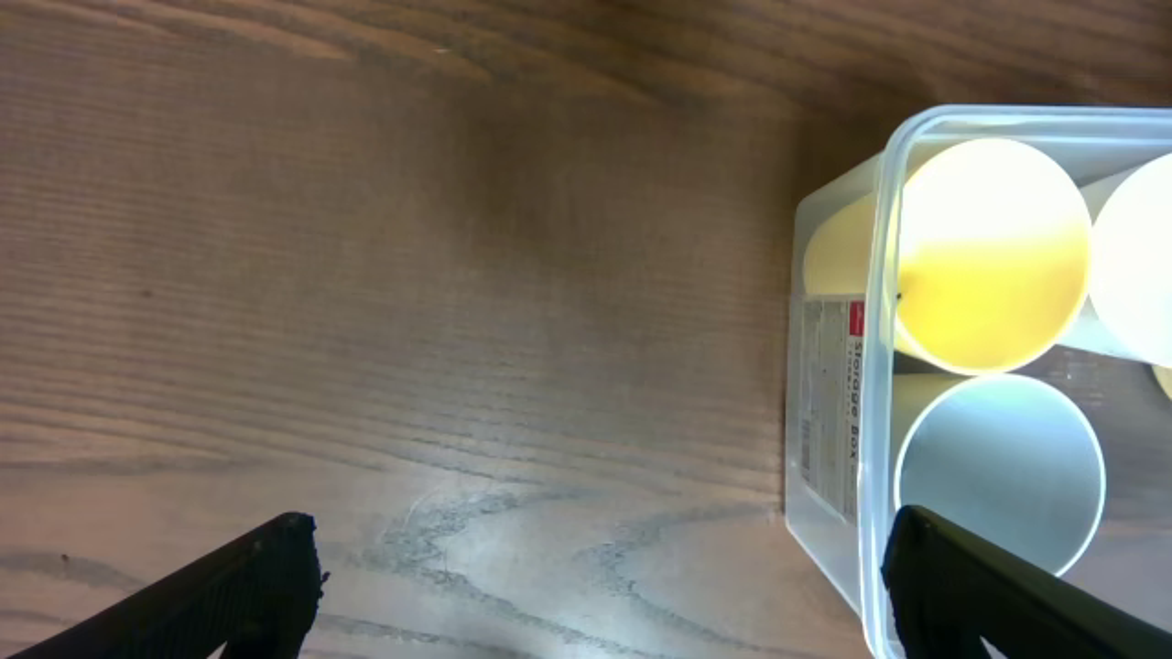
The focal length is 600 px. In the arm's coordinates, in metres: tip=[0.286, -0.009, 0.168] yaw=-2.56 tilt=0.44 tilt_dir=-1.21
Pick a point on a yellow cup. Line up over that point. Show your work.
Yellow cup: pixel (995, 218)
Going straight down, the gripper lands at: (548, 394)
Offset right in the picture ~ 0.163 m
Offset up in the picture ~ 0.073 m
Picture right, in the arm's axes = (cos(yaw), sin(yaw)) = (cos(-2.56), sin(-2.56)) = (-0.836, -0.549)
Picture up, in the arm's axes = (-sin(yaw), cos(yaw)) = (0.549, -0.836)
Move = offset right * picture right + offset up * picture up = 0.163 * (-0.836, -0.549) + 0.073 * (0.549, -0.836) = (-0.096, -0.151) m
New position = tip + move = (0.286, -0.009) + (-0.096, -0.151) = (0.190, -0.160) m
Distance to move = sqrt((-0.096)**2 + (-0.151)**2) = 0.179 m
Lined up before moving (within 0.02 m)? 0.179 >= 0.02, so no
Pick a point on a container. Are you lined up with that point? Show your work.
Container: pixel (1101, 140)
Going straight down, the gripper lands at: (548, 394)
Offset right in the picture ~ 0.181 m
Offset up in the picture ~ 0.097 m
Picture right, in the arm's axes = (cos(yaw), sin(yaw)) = (cos(-2.56), sin(-2.56)) = (-0.836, -0.549)
Picture up, in the arm's axes = (-sin(yaw), cos(yaw)) = (0.549, -0.836)
Move = offset right * picture right + offset up * picture up = 0.181 * (-0.836, -0.549) + 0.097 * (0.549, -0.836) = (-0.098, -0.180) m
New position = tip + move = (0.286, -0.009) + (-0.098, -0.180) = (0.188, -0.189) m
Distance to move = sqrt((-0.098)**2 + (-0.180)**2) = 0.205 m
Lined up (within 0.02 m)? 0.205 >= 0.02, so no
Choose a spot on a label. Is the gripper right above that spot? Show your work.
Label: pixel (832, 313)
Going straight down, the gripper lands at: (548, 394)
Offset right in the picture ~ 0.106 m
Offset up in the picture ~ 0.038 m
Picture right, in the arm's axes = (cos(yaw), sin(yaw)) = (cos(-2.56), sin(-2.56)) = (-0.836, -0.549)
Picture up, in the arm's axes = (-sin(yaw), cos(yaw)) = (0.549, -0.836)
Move = offset right * picture right + offset up * picture up = 0.106 * (-0.836, -0.549) + 0.038 * (0.549, -0.836) = (-0.068, -0.090) m
New position = tip + move = (0.286, -0.009) + (-0.068, -0.090) = (0.218, -0.099) m
Distance to move = sqrt((-0.068)**2 + (-0.090)**2) = 0.113 m
Lined up (within 0.02 m)? 0.113 >= 0.02, so no
